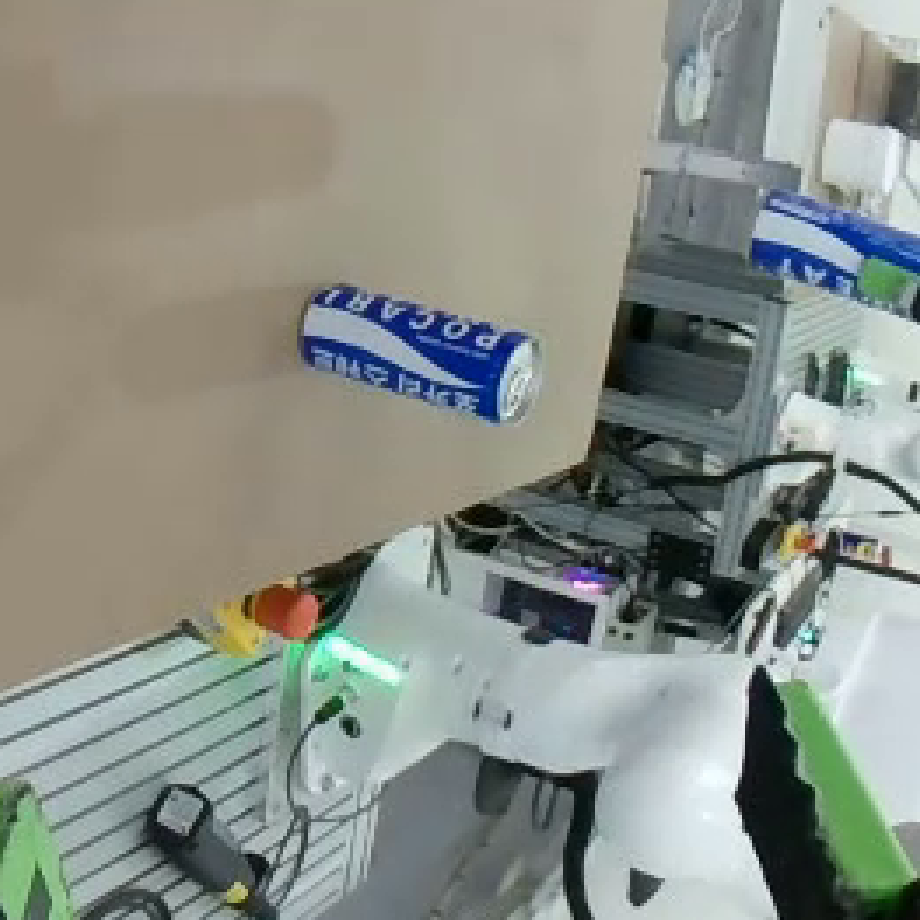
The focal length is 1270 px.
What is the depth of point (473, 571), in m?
3.173
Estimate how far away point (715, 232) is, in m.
3.925
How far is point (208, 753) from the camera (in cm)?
101.3
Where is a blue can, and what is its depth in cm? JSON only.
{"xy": [446, 358], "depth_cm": 67.6}
